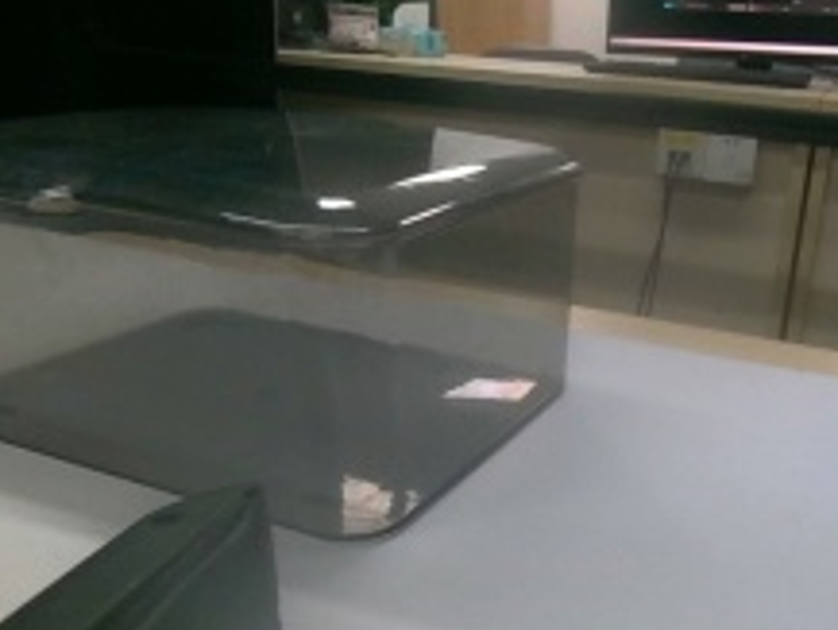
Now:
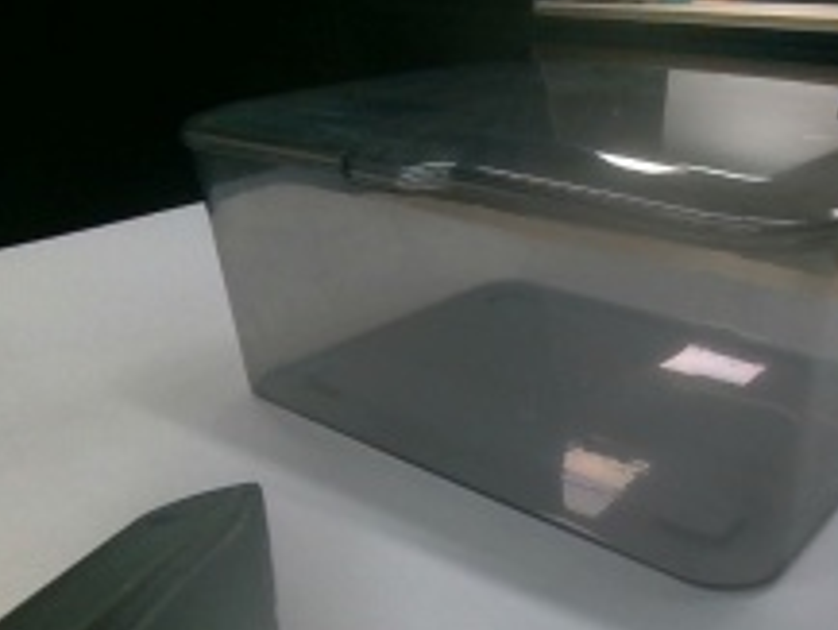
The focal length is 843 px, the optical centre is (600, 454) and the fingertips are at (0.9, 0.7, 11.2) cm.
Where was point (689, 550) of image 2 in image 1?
[322, 512]
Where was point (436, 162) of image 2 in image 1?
[63, 186]
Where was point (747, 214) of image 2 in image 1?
[322, 224]
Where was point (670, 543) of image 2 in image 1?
[307, 508]
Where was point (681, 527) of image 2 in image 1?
[314, 494]
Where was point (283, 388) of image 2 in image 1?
out of view
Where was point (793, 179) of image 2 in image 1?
[372, 196]
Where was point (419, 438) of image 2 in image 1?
[88, 442]
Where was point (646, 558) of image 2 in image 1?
[287, 522]
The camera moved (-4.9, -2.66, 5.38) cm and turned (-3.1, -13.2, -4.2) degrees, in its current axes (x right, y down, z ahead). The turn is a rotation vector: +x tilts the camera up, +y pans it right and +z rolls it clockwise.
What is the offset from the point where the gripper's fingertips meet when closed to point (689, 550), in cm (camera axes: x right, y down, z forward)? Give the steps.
Match in image 1: (322, 512)
Lens distortion: small
Without the rotation = (322, 512) rotated by (3.1, 13.2, 4.2) degrees = (524, 452)
Parallax in x = 524 - 689 = -165 px
Pixels from centre = 524 - 600 = -76 px
Depth = (focal length · move right - pixels from centre · move ahead) / parallax = (843 · (-4.9) - (-76) · 5.38) / (-165) = (-4130.7 - (-408.88)) / (-165) = -3721.82 / (-165) = 22.6 cm
Right of the camera = (x - centre x) · depth / focal length = (689 - 600) · 22.6 / 843 = 2.4 cm
Down from the camera = (y - centre y) · depth / focal length = (550 - 454) · 22.6 / 843 = 2.6 cm
Offset = (right, down, depth) - fingertips = (2.4, 2.6, 22.6) - (0.9, 0.7, 11.2) = (1.5, 1.9, 11.4) cm
Between the fingers? no
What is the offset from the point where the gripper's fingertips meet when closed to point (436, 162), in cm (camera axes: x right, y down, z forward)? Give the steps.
Match in image 1: (63, 186)
Lens distortion: small
Without the rotation = (63, 186) rotated by (3.1, 13.2, 4.2) degrees = (318, 137)
Parallax in x = 318 - 436 = -118 px
Pixels from centre = 318 - 600 = -282 px
Depth = (focal length · move right - pixels from centre · move ahead) / parallax = (843 · (-4.9) - (-282) · 5.38) / (-118) = (-4130.7 - (-1517.16)) / (-118) = -2613.54 / (-118) = 22.1 cm
Right of the camera = (x - centre x) · depth / focal length = (436 - 600) · 22.1 / 843 = -4.3 cm
Down from the camera = (y - centre y) · depth / focal length = (162 - 454) · 22.1 / 843 = -7.7 cm
Offset = (right, down, depth) - fingertips = (-4.3, -7.7, 22.1) - (0.9, 0.7, 11.2) = (-5.2, -8.4, 10.9) cm
Between the fingers? no
